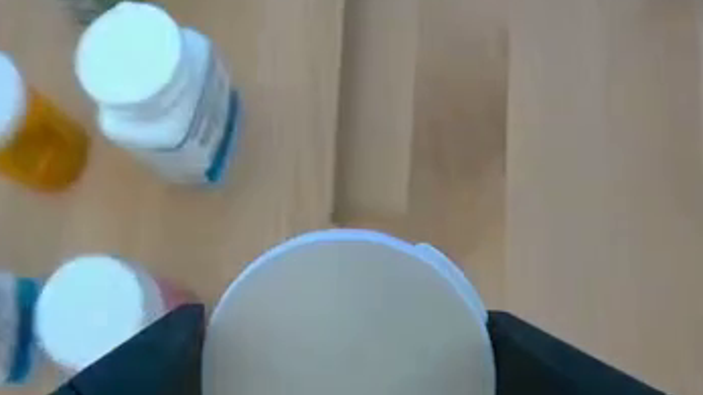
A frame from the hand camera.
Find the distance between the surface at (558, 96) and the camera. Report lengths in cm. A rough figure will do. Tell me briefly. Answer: 35 cm, roughly.
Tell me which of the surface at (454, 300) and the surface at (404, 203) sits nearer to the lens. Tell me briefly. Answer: The surface at (454, 300), by the look of it.
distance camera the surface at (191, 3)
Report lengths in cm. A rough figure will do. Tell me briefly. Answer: Roughly 33 cm.
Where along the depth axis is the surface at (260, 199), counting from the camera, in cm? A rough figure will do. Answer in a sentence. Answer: The surface at (260, 199) sits about 30 cm away.
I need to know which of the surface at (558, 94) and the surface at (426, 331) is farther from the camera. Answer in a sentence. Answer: I think the surface at (558, 94).
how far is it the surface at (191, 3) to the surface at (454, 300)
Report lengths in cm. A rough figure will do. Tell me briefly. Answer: Just about 27 cm.
